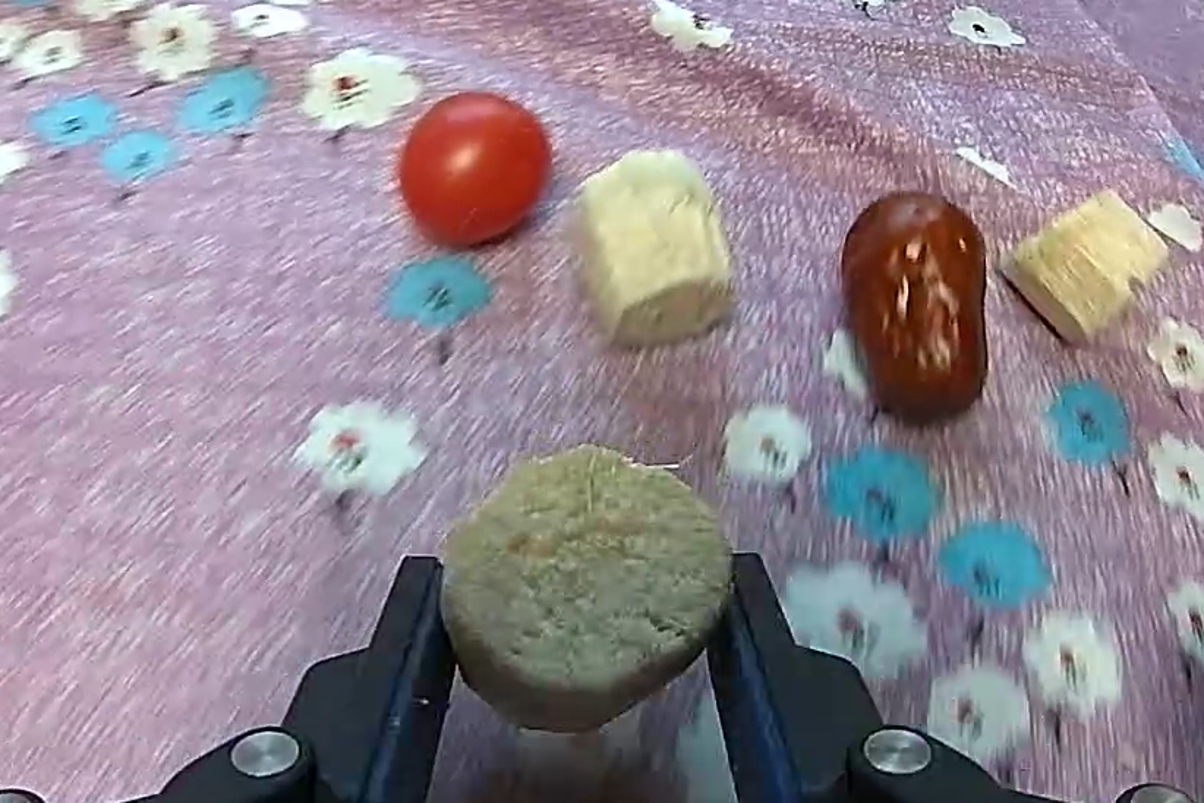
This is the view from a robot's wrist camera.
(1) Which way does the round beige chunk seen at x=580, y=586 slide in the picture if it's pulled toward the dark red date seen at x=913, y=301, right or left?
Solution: right
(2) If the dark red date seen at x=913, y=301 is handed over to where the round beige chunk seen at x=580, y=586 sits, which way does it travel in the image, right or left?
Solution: left
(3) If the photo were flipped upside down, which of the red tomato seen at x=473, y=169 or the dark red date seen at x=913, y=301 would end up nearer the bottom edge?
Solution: the red tomato
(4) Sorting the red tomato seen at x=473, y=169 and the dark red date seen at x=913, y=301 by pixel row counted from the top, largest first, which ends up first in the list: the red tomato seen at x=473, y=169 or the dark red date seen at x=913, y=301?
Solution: the dark red date
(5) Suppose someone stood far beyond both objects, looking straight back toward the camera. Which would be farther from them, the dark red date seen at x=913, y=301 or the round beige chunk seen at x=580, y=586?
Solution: the round beige chunk
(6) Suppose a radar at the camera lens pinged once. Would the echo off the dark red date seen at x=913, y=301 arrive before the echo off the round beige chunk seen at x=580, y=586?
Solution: no
